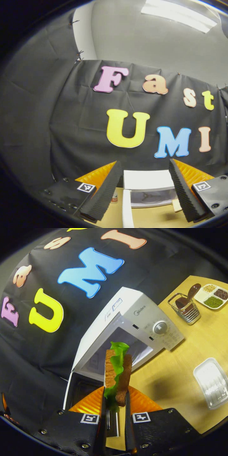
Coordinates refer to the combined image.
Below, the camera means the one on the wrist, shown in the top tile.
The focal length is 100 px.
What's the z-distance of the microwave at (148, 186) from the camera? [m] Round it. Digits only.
0.37
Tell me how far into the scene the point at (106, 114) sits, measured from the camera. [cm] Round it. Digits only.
82
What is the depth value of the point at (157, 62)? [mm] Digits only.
1972
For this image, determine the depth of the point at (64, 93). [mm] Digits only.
866
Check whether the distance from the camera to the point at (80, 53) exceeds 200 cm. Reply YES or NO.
NO
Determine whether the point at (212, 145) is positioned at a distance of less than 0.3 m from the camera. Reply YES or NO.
NO
